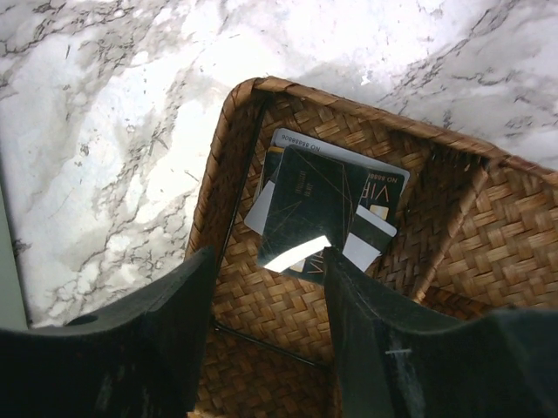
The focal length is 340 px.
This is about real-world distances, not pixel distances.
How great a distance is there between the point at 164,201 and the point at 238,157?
0.268 feet

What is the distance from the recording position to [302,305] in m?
0.253

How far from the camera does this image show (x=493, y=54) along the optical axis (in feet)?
0.615

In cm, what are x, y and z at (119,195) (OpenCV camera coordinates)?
(-12.0, -1.2, 25.2)

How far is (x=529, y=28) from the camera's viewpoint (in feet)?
0.596

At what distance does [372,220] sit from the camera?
0.218 m

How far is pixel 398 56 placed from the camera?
0.196 m

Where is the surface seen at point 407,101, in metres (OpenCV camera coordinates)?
(0.075, -0.065, 0.202)

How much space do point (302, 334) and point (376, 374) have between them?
0.209 metres

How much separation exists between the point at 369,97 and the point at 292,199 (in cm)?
7.8

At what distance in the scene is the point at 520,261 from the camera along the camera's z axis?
0.216m

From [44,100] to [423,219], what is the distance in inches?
10.46

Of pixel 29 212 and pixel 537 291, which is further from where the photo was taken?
pixel 29 212

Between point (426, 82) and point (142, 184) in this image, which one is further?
point (142, 184)

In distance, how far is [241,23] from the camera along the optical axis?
0.670 feet

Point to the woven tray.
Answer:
(227, 174)

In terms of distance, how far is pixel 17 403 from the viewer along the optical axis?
42 mm

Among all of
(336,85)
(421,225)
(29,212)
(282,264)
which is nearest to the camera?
(421,225)
